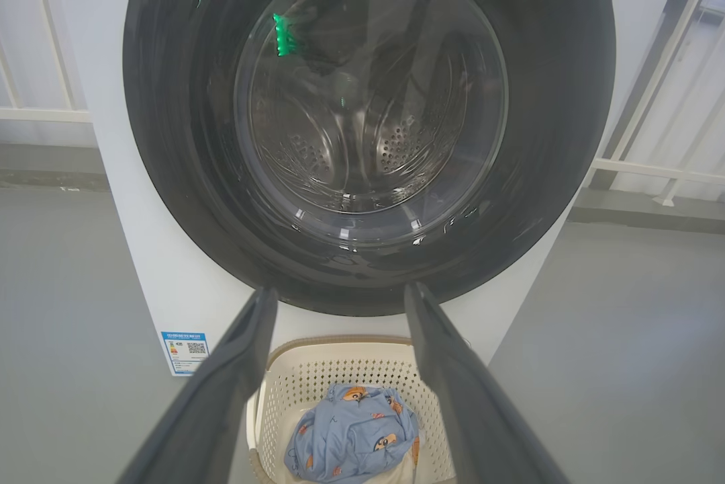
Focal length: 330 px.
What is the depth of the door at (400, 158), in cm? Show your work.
Physical span ≈ 45.6 cm
Opposite edges: (141, 158), (592, 158)
Span in the image = 592 − 141 = 451 px
Distance from the camera = focal length × physical span ÷ span in the image = 330 × 45.6 ÷ 451 = 33.4 cm
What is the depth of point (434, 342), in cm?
8.3
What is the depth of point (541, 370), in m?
0.66
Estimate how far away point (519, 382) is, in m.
0.63
